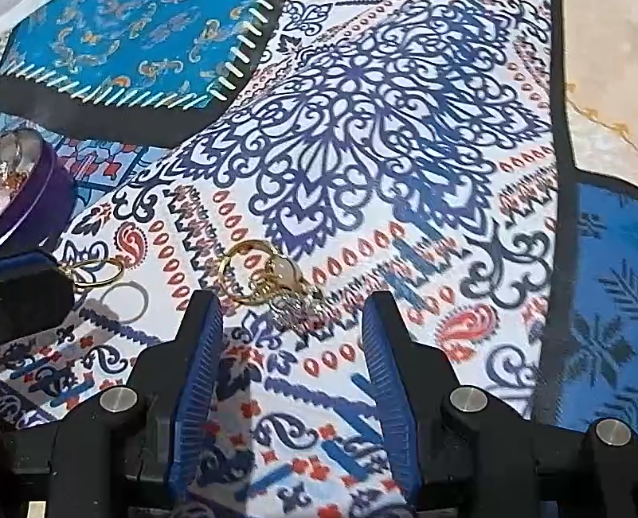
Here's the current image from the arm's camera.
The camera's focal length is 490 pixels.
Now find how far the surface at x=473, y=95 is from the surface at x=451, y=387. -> 11.8 centimetres
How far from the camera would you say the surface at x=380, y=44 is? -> 17.4 centimetres
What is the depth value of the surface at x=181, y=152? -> 17.1 centimetres
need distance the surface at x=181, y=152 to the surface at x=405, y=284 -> 9.4 centimetres
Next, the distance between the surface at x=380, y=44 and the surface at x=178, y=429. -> 15.4 centimetres
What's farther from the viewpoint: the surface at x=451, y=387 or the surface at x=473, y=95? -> the surface at x=473, y=95
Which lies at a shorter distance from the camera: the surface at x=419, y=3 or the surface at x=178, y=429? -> the surface at x=178, y=429
